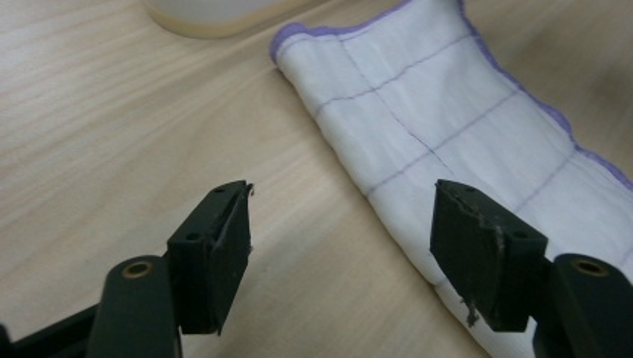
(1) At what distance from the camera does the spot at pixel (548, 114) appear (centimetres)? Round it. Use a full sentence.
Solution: In camera coordinates, the spot at pixel (548, 114) has a depth of 20 cm.
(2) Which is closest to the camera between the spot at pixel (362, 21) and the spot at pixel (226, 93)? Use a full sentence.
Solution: Between the spot at pixel (226, 93) and the spot at pixel (362, 21), the nearer to the camera turns out to be the spot at pixel (226, 93).
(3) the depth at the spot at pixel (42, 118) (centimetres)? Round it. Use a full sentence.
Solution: By my estimate, the spot at pixel (42, 118) is 14 cm from the camera.
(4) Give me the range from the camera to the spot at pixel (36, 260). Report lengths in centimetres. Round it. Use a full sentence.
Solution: The spot at pixel (36, 260) sits 11 cm from the camera.
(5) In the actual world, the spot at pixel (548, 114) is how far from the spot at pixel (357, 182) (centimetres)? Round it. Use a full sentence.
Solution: Between the spot at pixel (548, 114) and the spot at pixel (357, 182), the distance is 14 cm.
